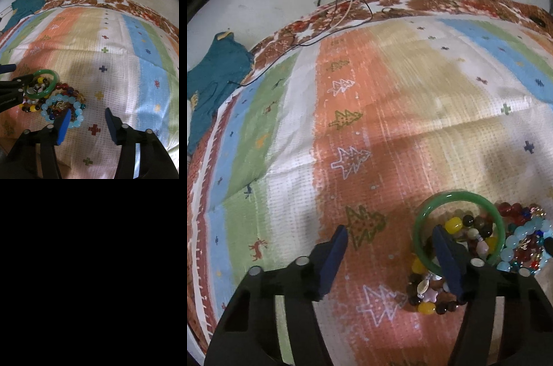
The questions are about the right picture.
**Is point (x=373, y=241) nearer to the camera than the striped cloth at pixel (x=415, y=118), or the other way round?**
Point (x=373, y=241).

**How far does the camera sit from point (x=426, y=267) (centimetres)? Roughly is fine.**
11 cm.

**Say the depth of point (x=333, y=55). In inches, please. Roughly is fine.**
11 in.

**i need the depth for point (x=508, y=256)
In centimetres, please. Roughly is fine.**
9 cm.

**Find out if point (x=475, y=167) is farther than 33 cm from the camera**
No.

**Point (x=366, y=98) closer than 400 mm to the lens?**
Yes.

